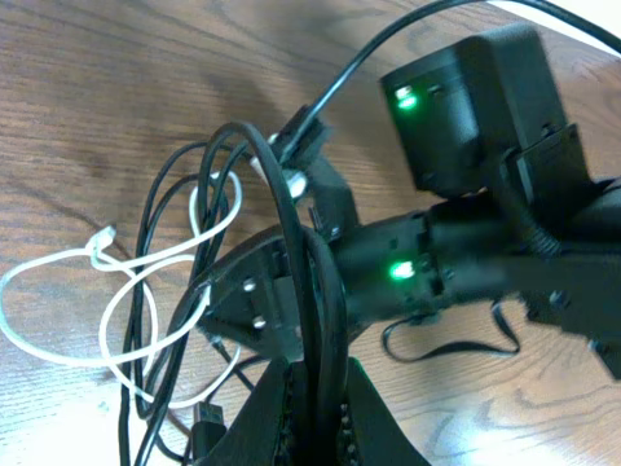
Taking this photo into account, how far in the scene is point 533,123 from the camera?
0.17 meters

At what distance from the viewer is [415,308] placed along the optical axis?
217 millimetres

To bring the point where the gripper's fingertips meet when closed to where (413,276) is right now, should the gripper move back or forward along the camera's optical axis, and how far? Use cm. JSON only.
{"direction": "forward", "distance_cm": 11.4}

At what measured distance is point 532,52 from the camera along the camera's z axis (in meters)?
0.17

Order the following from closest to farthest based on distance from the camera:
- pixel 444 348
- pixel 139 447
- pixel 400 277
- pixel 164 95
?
pixel 400 277
pixel 139 447
pixel 164 95
pixel 444 348

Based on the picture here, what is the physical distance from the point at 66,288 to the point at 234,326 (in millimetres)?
139

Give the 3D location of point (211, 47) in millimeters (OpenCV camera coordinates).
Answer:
(-86, -161, 365)

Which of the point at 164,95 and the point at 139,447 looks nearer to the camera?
the point at 139,447

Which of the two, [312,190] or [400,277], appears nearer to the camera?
[400,277]

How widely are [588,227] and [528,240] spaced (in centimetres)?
2.1

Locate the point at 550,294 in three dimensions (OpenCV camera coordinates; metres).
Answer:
(0.091, 0.023, 0.157)

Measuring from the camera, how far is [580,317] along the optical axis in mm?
150

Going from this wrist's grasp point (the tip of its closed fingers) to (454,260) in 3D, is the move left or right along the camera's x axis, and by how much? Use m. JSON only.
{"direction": "right", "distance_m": 0.068}

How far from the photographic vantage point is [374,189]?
0.45 metres

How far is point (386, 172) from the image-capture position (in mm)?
460

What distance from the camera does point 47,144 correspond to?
298 millimetres

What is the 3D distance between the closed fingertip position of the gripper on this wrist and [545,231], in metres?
0.12

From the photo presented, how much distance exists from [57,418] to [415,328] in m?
0.34

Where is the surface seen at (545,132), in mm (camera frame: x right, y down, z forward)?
(97, -41, 172)

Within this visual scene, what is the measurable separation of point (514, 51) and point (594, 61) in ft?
2.45

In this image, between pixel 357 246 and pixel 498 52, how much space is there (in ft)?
0.37

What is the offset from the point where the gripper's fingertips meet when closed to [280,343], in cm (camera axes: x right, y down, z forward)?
(-1.7, 2.6, 13.2)

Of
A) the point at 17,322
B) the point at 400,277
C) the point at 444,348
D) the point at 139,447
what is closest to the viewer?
the point at 400,277

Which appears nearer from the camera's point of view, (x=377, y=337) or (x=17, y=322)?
(x=17, y=322)

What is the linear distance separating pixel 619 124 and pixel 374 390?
912 millimetres

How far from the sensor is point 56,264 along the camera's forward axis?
296 millimetres

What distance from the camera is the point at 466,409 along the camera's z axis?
501mm
